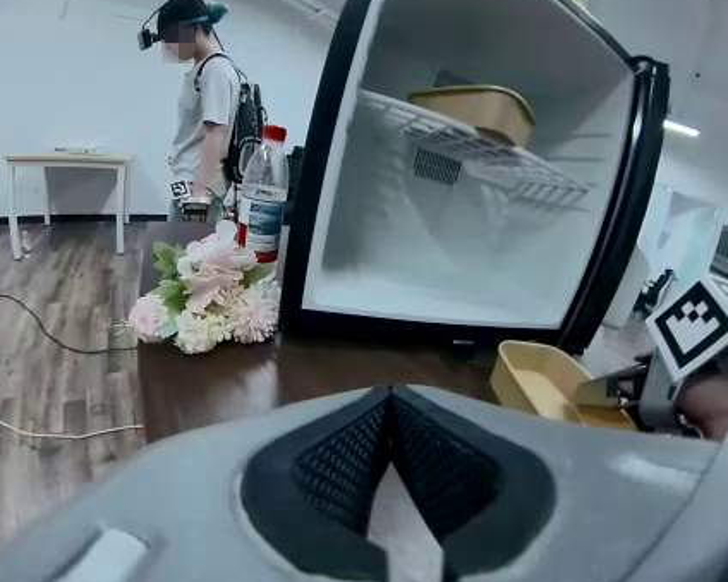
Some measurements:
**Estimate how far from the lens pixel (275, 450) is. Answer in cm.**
Its depth is about 6.7 cm.

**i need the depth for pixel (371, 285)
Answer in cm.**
That's 33.0 cm.

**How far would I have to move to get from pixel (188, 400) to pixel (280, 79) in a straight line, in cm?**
I'd say 352.2 cm.

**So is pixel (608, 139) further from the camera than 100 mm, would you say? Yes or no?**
Yes.

